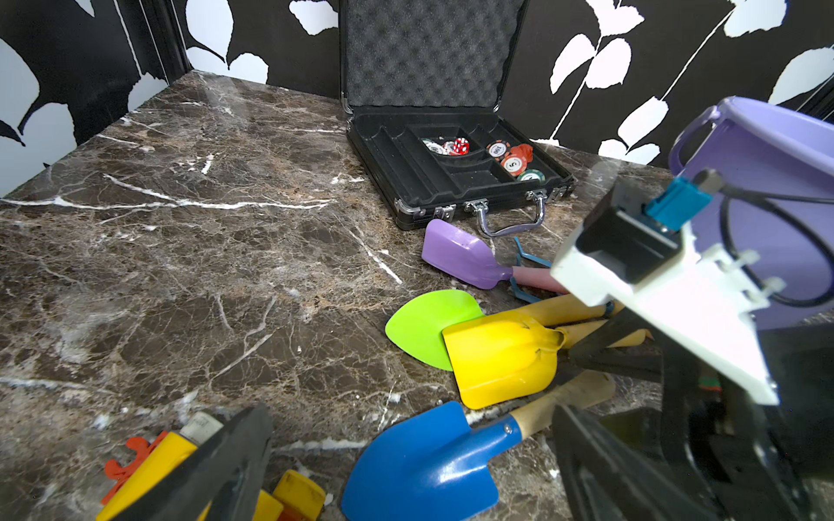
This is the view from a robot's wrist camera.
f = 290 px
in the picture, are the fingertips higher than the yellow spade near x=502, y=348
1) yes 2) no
2
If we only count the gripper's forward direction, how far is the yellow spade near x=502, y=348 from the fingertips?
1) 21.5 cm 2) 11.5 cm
2
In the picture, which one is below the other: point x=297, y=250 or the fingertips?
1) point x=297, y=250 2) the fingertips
2
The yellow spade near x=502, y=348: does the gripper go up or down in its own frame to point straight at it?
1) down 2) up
1
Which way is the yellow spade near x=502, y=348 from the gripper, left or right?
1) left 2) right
2
